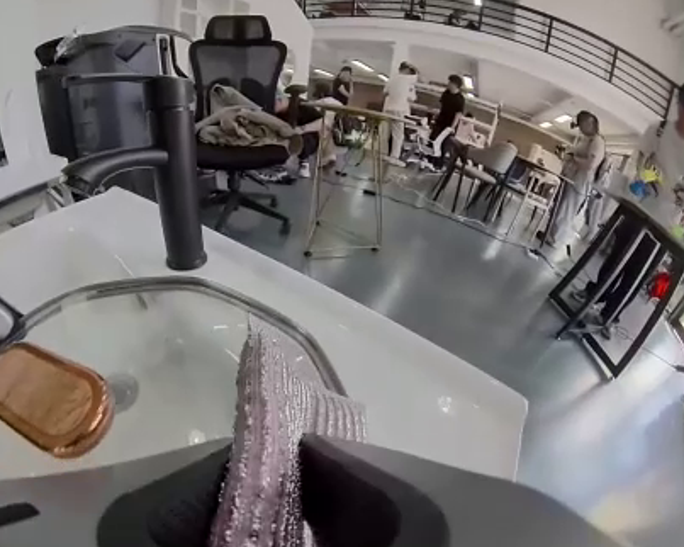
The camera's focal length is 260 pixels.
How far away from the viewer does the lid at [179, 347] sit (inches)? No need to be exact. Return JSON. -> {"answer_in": 6}
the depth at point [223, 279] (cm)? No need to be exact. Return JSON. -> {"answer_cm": 23}
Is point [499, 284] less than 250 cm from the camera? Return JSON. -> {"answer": true}
